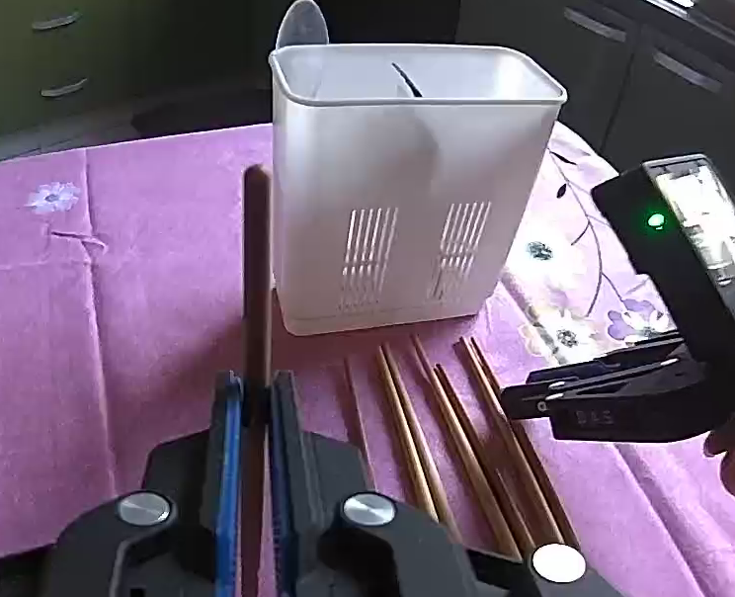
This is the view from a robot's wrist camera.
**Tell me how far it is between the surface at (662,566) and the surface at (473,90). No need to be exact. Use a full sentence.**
The surface at (662,566) and the surface at (473,90) sit about 281 millimeters from each other.

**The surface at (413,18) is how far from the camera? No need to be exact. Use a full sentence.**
Along the camera's viewing axis, the surface at (413,18) is 1254 millimeters out.

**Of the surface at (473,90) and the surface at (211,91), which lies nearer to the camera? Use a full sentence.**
Comparing the surface at (473,90) and the surface at (211,91), the smaller distance from the camera belongs to the surface at (473,90).

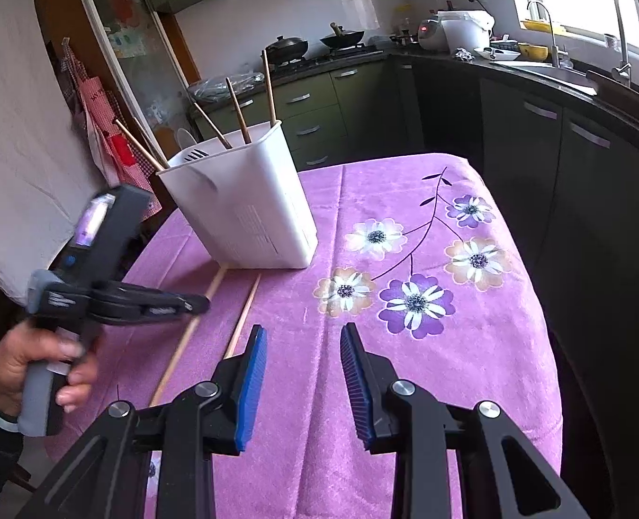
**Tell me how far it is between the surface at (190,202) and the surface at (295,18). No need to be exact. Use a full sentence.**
The surface at (190,202) and the surface at (295,18) sit about 2129 millimeters from each other.

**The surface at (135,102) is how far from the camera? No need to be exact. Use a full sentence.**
Along the camera's viewing axis, the surface at (135,102) is 947 millimeters out.

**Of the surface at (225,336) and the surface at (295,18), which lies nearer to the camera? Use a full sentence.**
Comparing the surface at (225,336) and the surface at (295,18), the smaller distance from the camera belongs to the surface at (225,336).

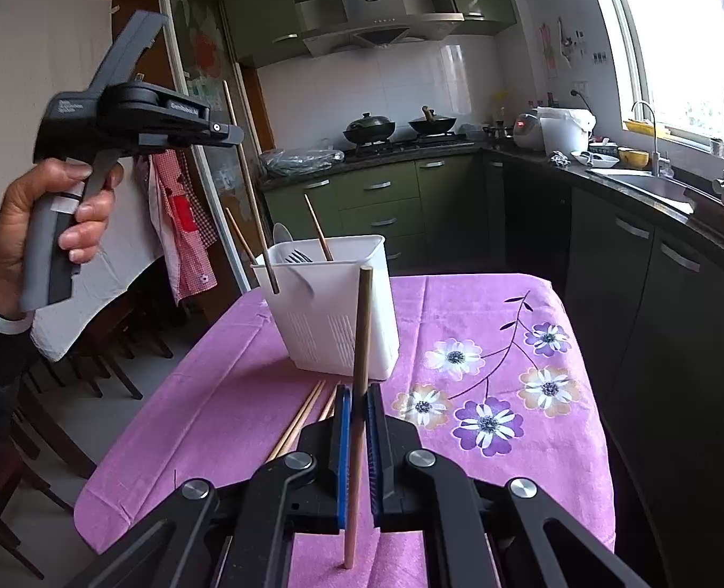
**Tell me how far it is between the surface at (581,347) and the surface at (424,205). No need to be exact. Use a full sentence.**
The surface at (581,347) and the surface at (424,205) sit about 1167 millimeters from each other.

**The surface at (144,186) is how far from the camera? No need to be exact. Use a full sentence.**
Along the camera's viewing axis, the surface at (144,186) is 1156 millimeters out.

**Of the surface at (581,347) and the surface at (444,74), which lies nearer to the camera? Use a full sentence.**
Comparing the surface at (581,347) and the surface at (444,74), the smaller distance from the camera belongs to the surface at (581,347).

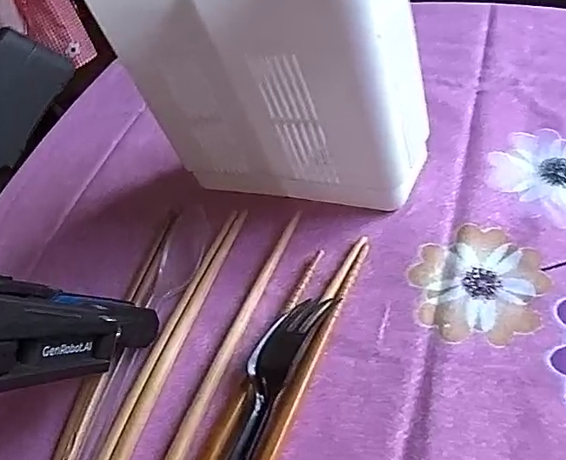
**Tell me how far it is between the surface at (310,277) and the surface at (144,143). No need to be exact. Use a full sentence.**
The surface at (310,277) and the surface at (144,143) sit about 205 millimeters from each other.

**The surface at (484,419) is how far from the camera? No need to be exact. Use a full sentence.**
Along the camera's viewing axis, the surface at (484,419) is 180 millimeters out.

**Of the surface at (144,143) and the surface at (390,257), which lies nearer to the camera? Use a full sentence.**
Comparing the surface at (144,143) and the surface at (390,257), the smaller distance from the camera belongs to the surface at (390,257).

